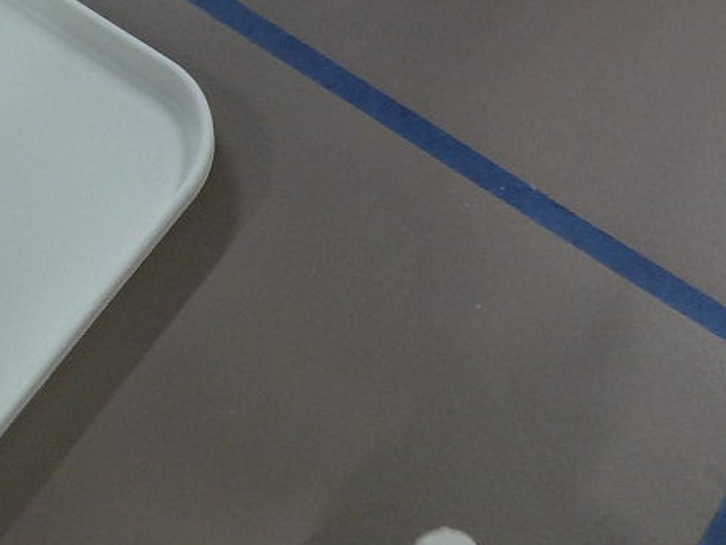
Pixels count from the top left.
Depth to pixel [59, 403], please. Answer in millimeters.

234

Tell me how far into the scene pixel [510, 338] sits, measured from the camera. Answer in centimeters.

23.3

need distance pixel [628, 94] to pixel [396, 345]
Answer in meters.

0.118

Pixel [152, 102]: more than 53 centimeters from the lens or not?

No

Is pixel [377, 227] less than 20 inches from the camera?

Yes

